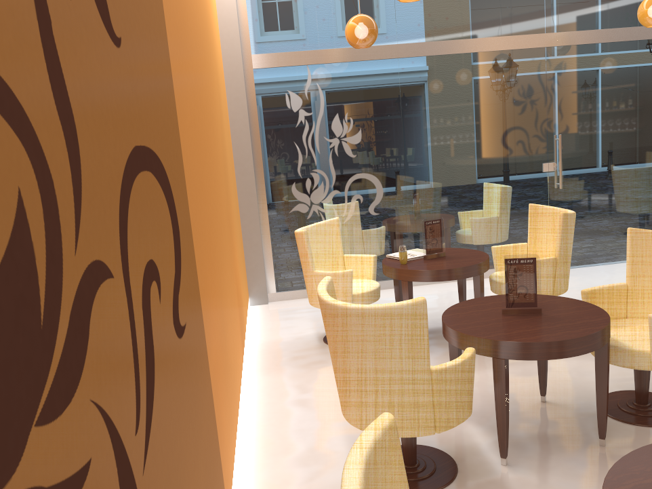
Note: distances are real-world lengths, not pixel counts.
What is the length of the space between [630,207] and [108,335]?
7.07 meters

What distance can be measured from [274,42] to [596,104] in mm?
3613

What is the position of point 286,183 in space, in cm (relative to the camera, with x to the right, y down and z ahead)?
(-43, -66, 650)

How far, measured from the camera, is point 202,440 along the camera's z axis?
6.93ft

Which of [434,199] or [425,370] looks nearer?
[425,370]

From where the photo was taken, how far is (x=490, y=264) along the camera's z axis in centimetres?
688

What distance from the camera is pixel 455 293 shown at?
6380 millimetres

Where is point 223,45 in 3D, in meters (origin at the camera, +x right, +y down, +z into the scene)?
(-1.03, -2.01, 6.12)

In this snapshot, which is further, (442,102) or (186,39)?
(442,102)

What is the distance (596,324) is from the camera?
3.03 m

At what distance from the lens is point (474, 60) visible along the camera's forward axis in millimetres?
6491

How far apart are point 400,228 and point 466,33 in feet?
7.20

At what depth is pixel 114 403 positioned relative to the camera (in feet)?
3.58

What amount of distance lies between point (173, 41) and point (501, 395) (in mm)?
2230

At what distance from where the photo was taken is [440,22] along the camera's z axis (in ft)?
21.0

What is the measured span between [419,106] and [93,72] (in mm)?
5649

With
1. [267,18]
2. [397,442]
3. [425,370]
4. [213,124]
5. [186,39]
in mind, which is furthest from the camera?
[267,18]

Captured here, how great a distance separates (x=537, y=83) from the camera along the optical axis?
6.60 meters

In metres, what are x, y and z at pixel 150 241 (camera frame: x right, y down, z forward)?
(-0.46, -0.01, 1.56)

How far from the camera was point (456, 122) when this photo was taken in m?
6.58

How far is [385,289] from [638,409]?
3539mm

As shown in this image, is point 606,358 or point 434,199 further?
point 434,199

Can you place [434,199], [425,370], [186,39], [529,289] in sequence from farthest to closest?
[434,199] > [529,289] > [186,39] > [425,370]
